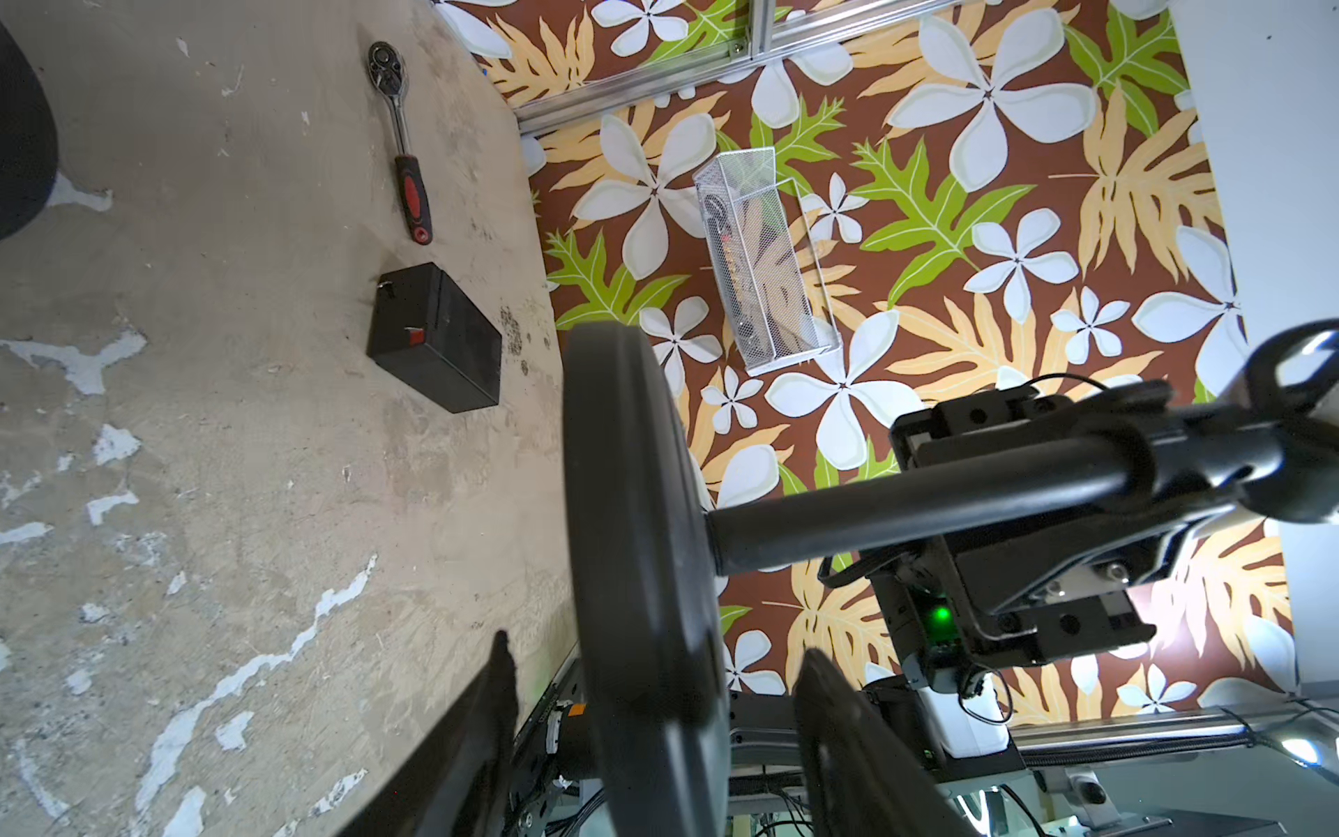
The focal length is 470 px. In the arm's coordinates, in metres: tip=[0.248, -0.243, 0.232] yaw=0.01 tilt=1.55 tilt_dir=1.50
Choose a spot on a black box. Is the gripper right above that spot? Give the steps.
Black box: at (434, 341)
Where the gripper would land: (665, 677)
Error right in the picture ≈ 0.000 m
Error up in the picture ≈ 0.253 m
Picture right, in the arm's axes = (cos(yaw), sin(yaw)) = (cos(0.01), sin(0.01)) = (1.000, 0.010)
Picture up, in the arm's axes = (-sin(yaw), cos(yaw)) = (-0.010, 1.000)
Move = error right · picture right + error up · picture up = 0.000 · (1.000, 0.010) + 0.253 · (-0.010, 1.000) = (-0.003, 0.253) m
Target = tip + move = (0.248, -0.243) + (-0.003, 0.253) = (0.245, 0.010) m
Distance to move = √((-0.003)² + 0.253²) = 0.253 m
Lined up (within 0.02 m)? 0.253 ≥ 0.02, so no
